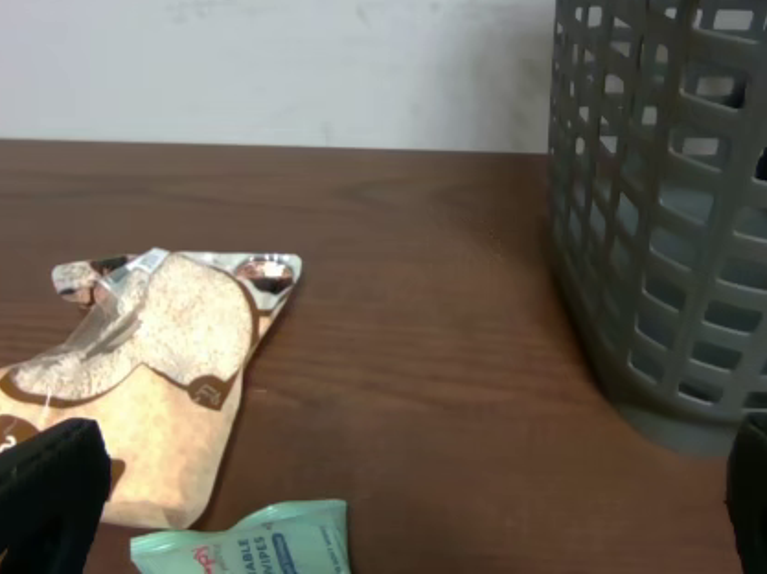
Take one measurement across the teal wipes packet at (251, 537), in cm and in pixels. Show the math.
Physical size ≈ 8.2 cm
Endpoints: (135, 537), (344, 537)
Size in the image = 344 − 135 = 209 px
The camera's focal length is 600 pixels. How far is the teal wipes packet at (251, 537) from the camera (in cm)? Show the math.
Distance = focal length × physical size / size in the image = 600 × 8.2 / 209 = 23.5 cm
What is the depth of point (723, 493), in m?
0.082
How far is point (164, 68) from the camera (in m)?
0.577
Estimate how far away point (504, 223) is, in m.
0.494
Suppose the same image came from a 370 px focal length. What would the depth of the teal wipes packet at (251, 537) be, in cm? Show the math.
Distance = focal length × physical size / size in the image = 370 × 8.2 / 209 = 14.5 cm
